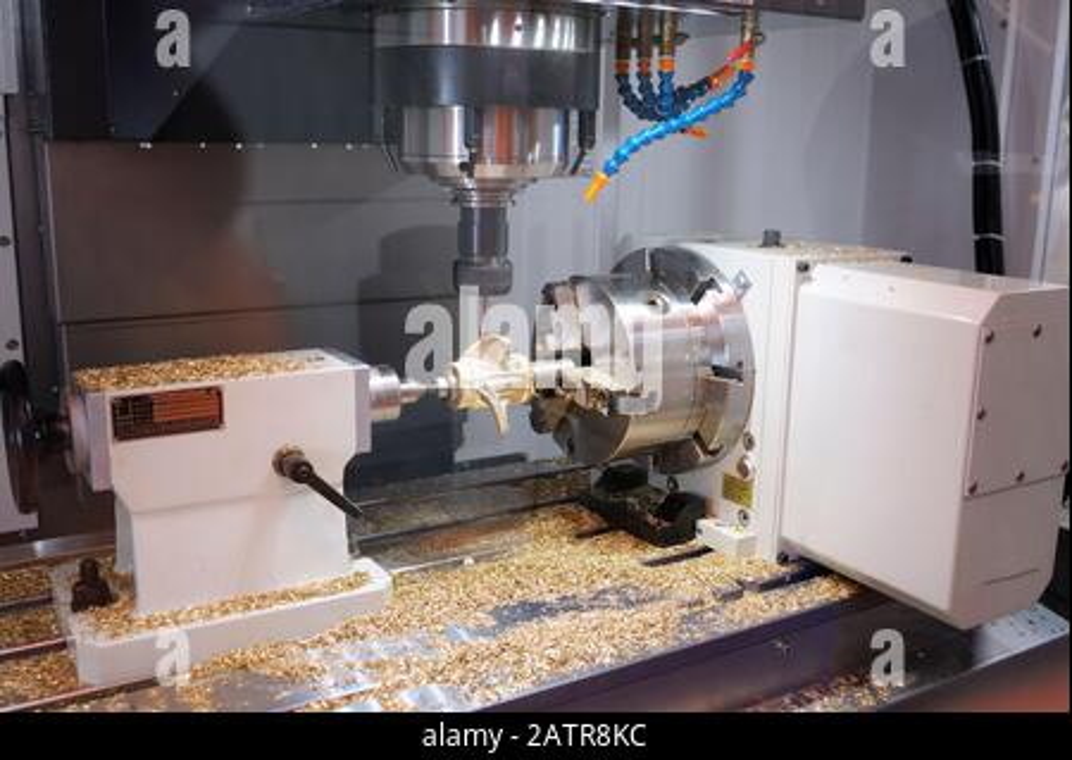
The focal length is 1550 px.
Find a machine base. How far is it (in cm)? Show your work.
Position in the image: (206, 632)
Endpoints: (70, 649), (387, 603)
Apparent size = √((387 - 70)² + (649 - 603)²) = 320 px
Real size ≈ 24.8 cm
Depth = focal length · real size / apparent size = 1550 · 24.8 / 320 = 120.1 cm
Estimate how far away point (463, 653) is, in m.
1.228
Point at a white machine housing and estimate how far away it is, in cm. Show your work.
Position in the image: (227, 511)
Endpoints: (79, 675), (363, 365)
Apparent size = √((363 - 79)² + (675 - 365)²) = 420 px
Real size ≈ 33.2 cm
Depth = focal length · real size / apparent size = 1550 · 33.2 / 420 = 122.5 cm
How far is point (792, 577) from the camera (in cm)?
139.8
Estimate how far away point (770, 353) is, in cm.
139.2
